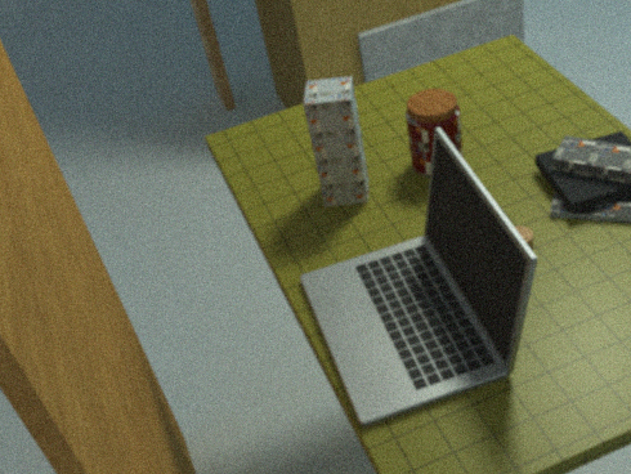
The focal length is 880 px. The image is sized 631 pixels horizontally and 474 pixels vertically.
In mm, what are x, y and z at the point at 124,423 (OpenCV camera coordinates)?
(-239, 233, 1109)

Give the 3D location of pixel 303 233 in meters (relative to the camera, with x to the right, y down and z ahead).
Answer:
(-0.019, -0.005, 1.422)

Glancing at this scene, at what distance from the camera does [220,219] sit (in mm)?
2801

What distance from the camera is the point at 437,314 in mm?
1215

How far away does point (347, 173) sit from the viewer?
1419mm

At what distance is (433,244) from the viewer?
4.306 ft

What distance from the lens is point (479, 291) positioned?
1164 mm

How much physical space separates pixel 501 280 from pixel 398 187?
0.417 m

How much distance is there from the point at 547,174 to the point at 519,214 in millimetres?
84

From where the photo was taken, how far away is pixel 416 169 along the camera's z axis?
1.481 m

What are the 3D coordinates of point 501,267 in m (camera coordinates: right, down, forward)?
(0.233, 0.037, 1.084)

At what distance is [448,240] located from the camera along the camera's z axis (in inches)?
49.13

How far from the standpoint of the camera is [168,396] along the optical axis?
2.269 metres

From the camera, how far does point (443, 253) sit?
1276 millimetres

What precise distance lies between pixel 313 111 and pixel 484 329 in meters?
0.429
